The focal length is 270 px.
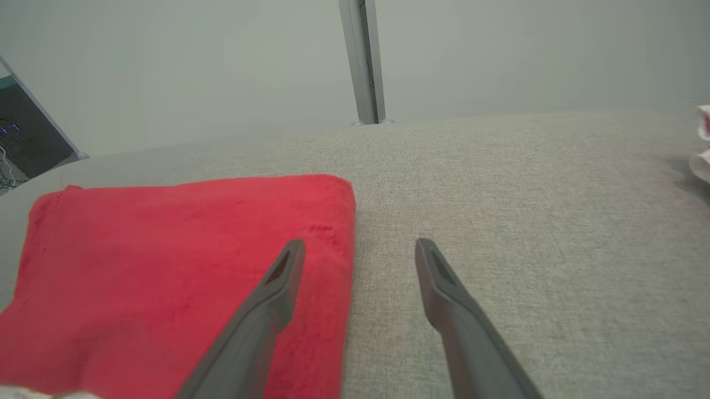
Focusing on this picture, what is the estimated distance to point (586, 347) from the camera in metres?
0.105

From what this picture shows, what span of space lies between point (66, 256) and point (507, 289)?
0.220m

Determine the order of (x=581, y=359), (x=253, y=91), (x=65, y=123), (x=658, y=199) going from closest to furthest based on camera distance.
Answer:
(x=581, y=359), (x=658, y=199), (x=253, y=91), (x=65, y=123)

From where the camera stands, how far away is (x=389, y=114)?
0.618 meters

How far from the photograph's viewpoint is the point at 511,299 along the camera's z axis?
124mm

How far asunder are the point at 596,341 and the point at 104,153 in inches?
47.92

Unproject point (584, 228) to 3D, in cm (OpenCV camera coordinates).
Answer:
(12.6, 0.3, 14.8)

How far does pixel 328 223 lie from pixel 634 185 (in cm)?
19.6

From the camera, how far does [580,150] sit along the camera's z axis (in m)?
0.210

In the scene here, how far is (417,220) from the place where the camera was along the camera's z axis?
0.171m

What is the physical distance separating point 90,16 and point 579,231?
3.225 feet

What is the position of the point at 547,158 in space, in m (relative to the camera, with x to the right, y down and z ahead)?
(0.146, -0.049, 0.205)

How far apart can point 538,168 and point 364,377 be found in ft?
0.607

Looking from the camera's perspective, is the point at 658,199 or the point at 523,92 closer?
the point at 658,199

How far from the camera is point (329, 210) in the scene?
0.450 ft

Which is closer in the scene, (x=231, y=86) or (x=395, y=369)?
(x=395, y=369)

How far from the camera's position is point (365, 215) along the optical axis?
0.599 feet

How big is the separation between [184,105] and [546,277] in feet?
2.784

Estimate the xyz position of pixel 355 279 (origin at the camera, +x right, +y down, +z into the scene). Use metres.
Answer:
(0.000, 0.031, 0.146)

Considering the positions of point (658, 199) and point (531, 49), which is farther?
point (531, 49)

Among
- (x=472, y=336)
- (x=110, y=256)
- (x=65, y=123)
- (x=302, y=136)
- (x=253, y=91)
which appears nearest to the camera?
(x=472, y=336)

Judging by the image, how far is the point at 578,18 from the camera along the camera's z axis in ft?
1.439

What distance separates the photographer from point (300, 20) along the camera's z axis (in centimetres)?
53.2
